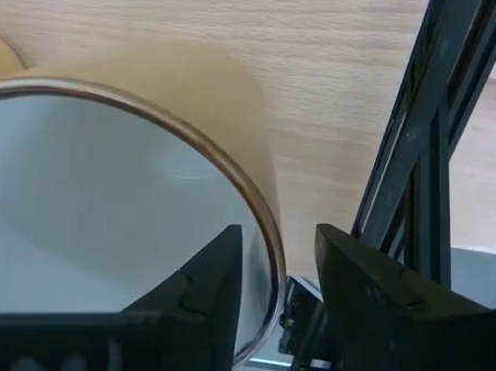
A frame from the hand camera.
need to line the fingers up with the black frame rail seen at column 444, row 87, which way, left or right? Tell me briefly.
That's right.
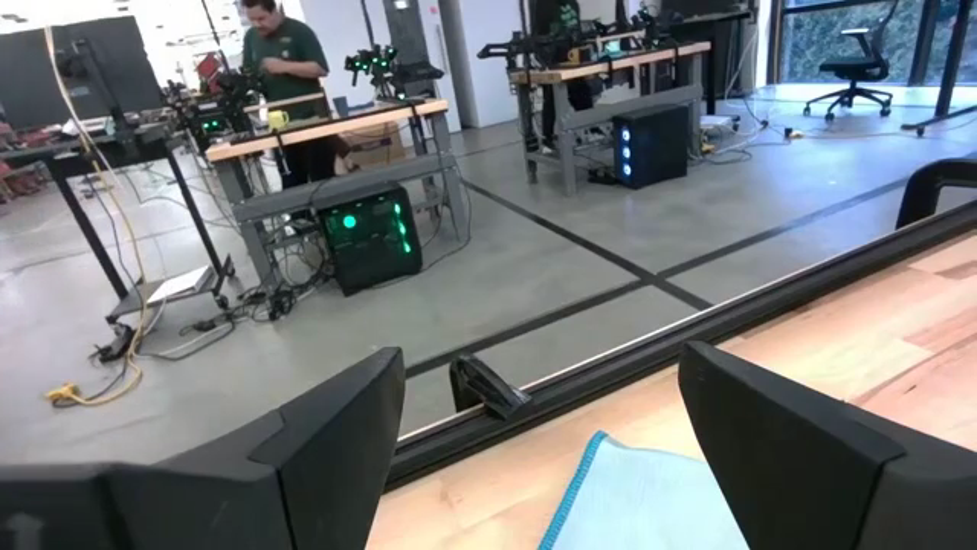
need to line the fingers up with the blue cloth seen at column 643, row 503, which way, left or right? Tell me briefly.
That's right.
